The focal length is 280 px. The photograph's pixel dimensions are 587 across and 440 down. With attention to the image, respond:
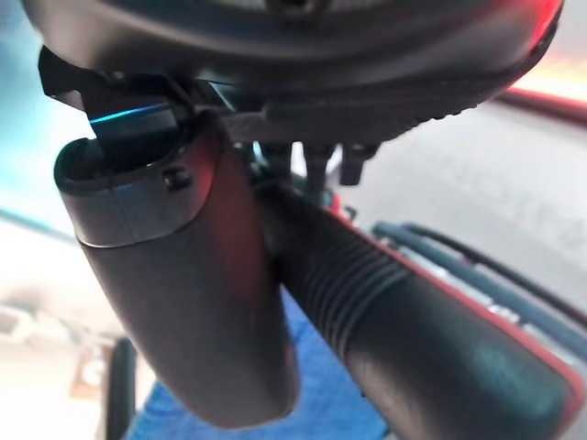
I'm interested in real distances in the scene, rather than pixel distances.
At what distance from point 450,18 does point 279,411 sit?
104 millimetres

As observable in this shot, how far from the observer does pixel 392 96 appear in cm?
6.2

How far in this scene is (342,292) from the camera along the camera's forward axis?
2.55 inches

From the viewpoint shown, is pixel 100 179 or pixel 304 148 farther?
pixel 304 148

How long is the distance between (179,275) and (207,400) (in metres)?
0.040

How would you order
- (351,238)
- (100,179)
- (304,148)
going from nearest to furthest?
(100,179) → (351,238) → (304,148)

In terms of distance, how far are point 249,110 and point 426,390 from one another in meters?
0.071

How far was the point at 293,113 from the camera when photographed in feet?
0.227

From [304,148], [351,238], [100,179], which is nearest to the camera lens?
[100,179]

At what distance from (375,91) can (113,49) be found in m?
0.052

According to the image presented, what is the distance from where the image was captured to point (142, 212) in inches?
2.15

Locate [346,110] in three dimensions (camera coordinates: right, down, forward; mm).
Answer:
(13, -29, 67)

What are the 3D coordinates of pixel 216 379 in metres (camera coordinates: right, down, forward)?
(-0.021, 0.041, 0.073)

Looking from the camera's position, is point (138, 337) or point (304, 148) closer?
point (138, 337)

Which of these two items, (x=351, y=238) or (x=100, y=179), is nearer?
(x=100, y=179)

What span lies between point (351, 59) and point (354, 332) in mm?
56

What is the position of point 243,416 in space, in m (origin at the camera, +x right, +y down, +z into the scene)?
(-0.015, 0.055, 0.080)

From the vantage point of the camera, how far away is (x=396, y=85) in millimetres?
60

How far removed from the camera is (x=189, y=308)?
0.211 feet

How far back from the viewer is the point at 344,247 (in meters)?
0.071

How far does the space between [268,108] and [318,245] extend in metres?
0.037

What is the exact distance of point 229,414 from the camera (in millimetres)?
78

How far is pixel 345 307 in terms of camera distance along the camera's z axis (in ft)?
0.208
